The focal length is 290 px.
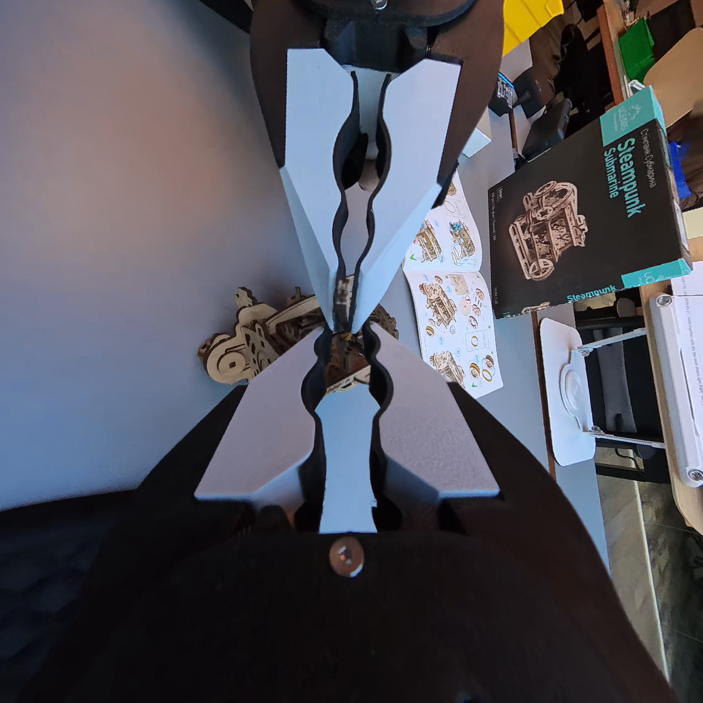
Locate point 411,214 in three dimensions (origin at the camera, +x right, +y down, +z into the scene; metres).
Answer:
(0.023, -0.051, 0.111)

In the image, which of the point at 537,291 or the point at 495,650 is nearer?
the point at 495,650

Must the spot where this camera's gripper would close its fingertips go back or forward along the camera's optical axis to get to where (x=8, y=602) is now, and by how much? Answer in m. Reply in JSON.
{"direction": "back", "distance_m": 0.039}

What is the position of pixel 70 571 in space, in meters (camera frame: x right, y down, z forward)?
(-0.119, 0.093, 0.125)

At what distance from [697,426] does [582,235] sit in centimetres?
24.2

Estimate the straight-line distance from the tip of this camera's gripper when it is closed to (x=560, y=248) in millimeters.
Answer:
313

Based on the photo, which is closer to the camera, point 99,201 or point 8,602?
point 8,602

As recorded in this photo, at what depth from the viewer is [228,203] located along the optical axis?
207mm

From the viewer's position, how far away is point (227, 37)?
0.22m

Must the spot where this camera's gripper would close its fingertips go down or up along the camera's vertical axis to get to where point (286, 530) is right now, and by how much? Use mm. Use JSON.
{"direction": "down", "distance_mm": 48}

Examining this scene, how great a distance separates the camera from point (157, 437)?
0.540 ft

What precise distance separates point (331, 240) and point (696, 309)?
1.491ft

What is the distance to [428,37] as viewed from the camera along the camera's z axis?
0.11 meters

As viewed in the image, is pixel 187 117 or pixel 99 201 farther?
pixel 187 117

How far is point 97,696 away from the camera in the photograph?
37 mm

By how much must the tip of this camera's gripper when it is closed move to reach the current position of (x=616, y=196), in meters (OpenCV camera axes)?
(0.266, -0.142, 0.142)

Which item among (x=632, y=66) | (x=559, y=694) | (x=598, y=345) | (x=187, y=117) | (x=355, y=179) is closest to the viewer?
(x=559, y=694)

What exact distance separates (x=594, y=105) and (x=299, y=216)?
103.67 inches

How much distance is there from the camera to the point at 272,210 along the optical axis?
0.23 metres

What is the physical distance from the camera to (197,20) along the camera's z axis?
0.21 metres

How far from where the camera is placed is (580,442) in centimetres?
48.3

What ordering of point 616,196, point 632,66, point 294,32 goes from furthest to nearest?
point 632,66 → point 616,196 → point 294,32

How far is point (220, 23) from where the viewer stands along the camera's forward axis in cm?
22.2

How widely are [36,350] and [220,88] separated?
21.2cm

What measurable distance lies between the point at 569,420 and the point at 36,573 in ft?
1.94

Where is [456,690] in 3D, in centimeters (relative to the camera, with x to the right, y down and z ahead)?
(1.3, 4.3, 3.8)

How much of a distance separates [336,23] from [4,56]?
17.9 cm
